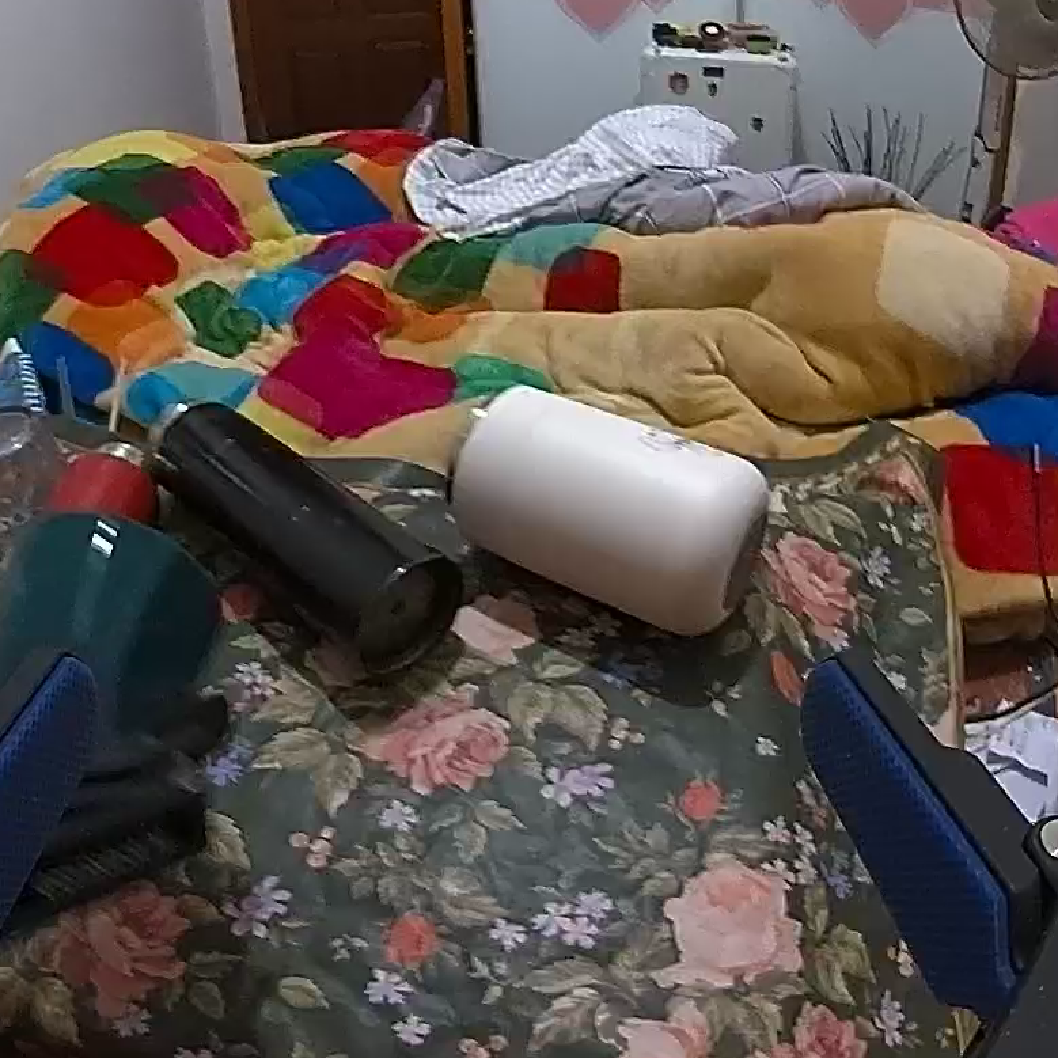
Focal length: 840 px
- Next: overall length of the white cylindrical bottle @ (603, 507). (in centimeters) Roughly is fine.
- Maybe 14 cm.
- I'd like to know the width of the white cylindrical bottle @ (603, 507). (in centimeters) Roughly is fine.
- 8 cm
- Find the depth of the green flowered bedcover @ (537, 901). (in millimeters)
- The green flowered bedcover @ (537, 901) sits about 275 mm away.
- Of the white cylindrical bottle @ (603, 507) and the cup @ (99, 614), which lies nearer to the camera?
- The cup.
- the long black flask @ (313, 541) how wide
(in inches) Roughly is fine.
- It measures about 2 in.
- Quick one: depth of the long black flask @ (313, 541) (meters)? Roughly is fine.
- Roughly 0.37 m.
